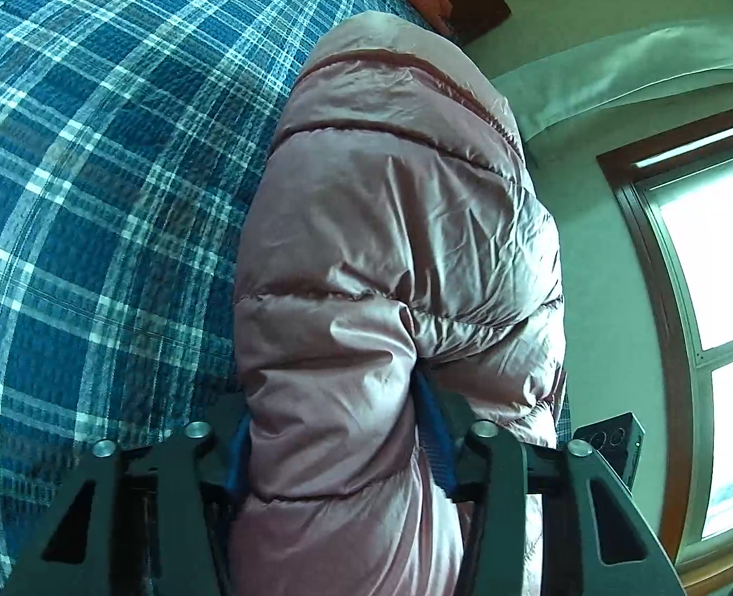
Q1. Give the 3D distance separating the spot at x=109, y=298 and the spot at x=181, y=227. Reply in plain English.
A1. 3.8 cm or so.

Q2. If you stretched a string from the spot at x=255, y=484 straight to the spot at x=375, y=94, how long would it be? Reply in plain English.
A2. Estimated: 13.2 cm.

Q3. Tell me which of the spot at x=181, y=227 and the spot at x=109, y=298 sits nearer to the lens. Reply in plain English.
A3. Going with the spot at x=109, y=298.

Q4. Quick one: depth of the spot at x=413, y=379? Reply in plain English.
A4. I'd say 10.4 cm.

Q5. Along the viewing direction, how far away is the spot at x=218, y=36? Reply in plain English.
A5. About 13.0 cm.

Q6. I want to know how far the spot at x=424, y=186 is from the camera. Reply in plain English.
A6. Roughly 9.5 cm.

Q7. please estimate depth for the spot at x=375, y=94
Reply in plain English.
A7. Estimated at 10.2 cm.

